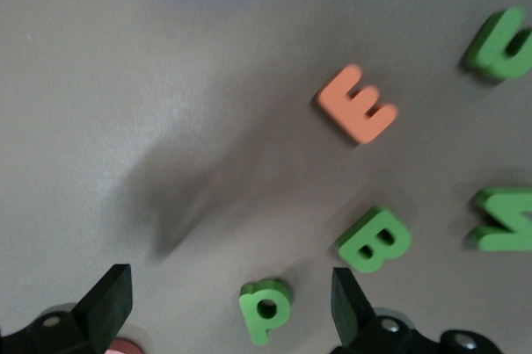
In image space from the wrist cam, does the gripper go up or down toward the small green letter at (x=265, y=299)?
down
From the gripper's perspective, how far above or below its aim is the orange letter at (x=365, y=119) in inches? Leave out the unit. Count down as positive.
-3.1
Does the end effector need a leftward or rightward shift to align with the orange letter at (x=365, y=119)?
right
How far is the small green letter at (x=265, y=299) in front of your fingers, counting only the gripper's forward direction in inches? Leave out the unit.
0.6
Does the end effector need a leftward or rightward shift to align with the small green letter at (x=265, y=299)?
right
